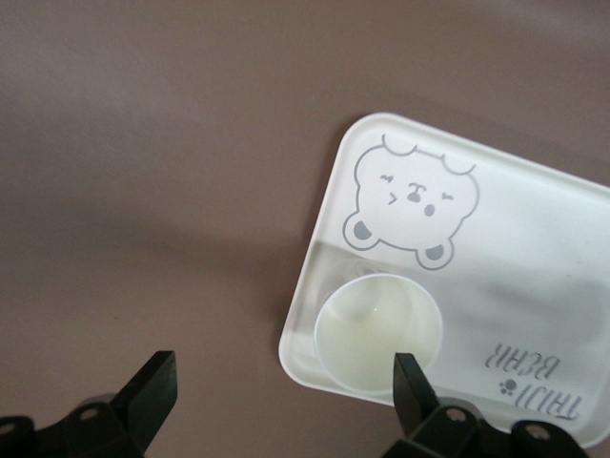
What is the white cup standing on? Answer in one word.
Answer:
Tray
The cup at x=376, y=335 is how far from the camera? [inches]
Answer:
11.7 in
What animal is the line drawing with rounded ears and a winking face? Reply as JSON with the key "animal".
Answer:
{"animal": "bear"}
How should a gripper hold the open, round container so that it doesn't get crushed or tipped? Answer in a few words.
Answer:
Gently, by its sides, kept upright
